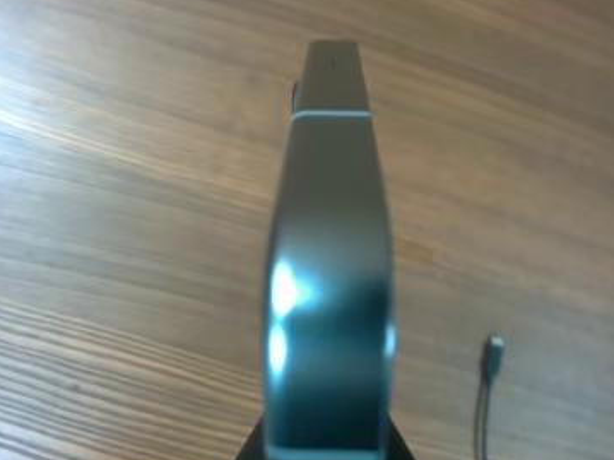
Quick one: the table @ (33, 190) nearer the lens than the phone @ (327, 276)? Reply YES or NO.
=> NO
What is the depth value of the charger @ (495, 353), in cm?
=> 46.0 centimeters
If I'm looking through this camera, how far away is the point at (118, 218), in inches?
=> 16.9 inches
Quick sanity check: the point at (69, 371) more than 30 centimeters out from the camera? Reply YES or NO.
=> YES
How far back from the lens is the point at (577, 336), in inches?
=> 18.7 inches
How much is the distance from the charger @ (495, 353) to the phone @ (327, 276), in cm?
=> 44.6 centimeters
